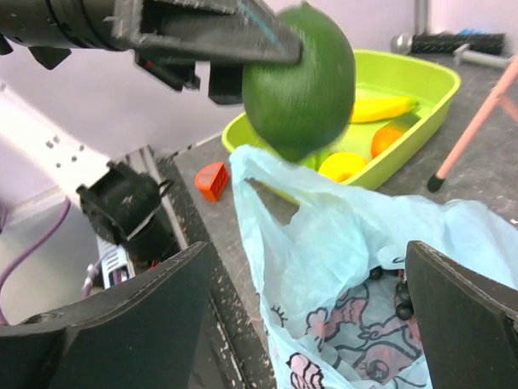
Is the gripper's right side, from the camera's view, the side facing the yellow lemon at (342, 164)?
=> yes
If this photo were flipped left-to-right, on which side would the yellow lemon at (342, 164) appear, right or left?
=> left
